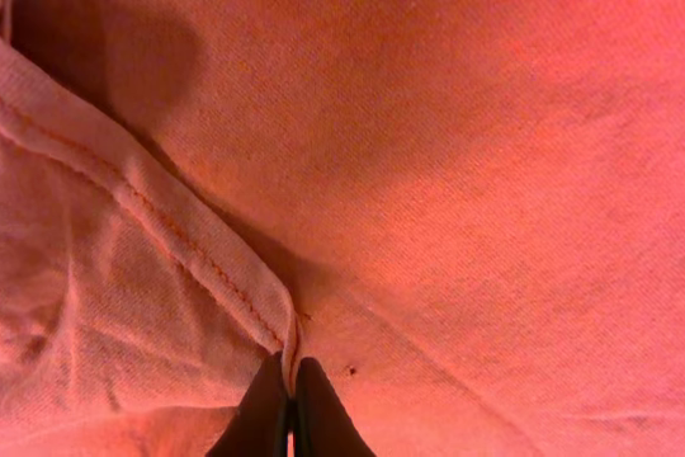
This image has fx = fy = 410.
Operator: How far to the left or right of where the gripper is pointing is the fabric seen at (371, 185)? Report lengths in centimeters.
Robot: The sideways correction needed to align the end effector with the fabric seen at (371, 185) is 1.9 cm to the right.
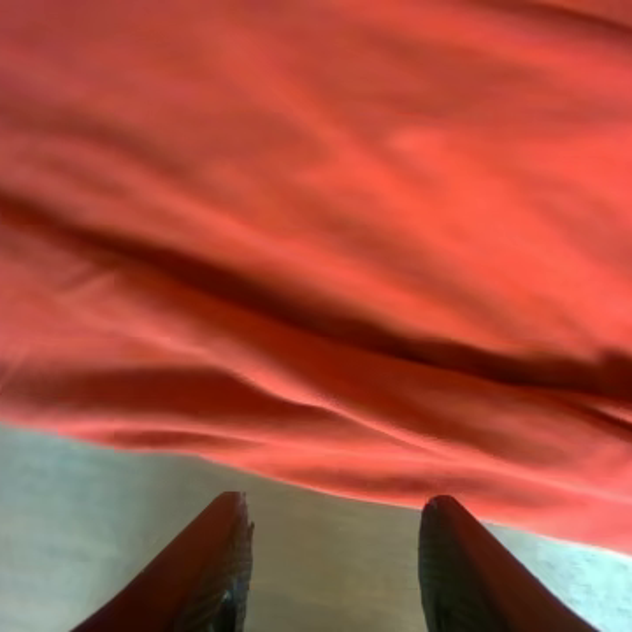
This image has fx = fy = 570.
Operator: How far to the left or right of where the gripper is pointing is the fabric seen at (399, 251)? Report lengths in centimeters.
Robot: The sideways correction needed to align the end effector with the fabric seen at (399, 251) is 2.3 cm to the right.
